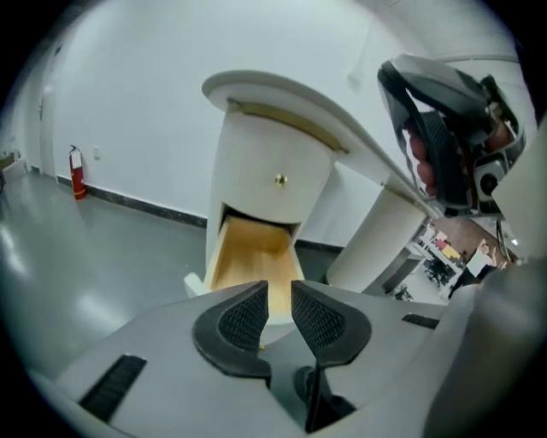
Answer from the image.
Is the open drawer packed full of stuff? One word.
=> No
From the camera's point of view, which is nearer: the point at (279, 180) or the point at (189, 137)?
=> The point at (279, 180)
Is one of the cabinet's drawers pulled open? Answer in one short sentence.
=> Yes, the drawer below the top one is pulled open.
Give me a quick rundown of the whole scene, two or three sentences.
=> Wide-angle view past dark gripper fingers toward a white cabinet with a curved top and an open, wood-toned drawer. Behind it are a plain white wall and a shiny grey floor, with a red fire extinguisher off to the left. At the upper right a hand is holding a grey and black device, with a cluttered area further back on that side.
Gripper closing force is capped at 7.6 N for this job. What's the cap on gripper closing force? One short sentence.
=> The gripper closing force is capped at 7.6 N.
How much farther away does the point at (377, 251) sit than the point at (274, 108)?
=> 0.382 metres
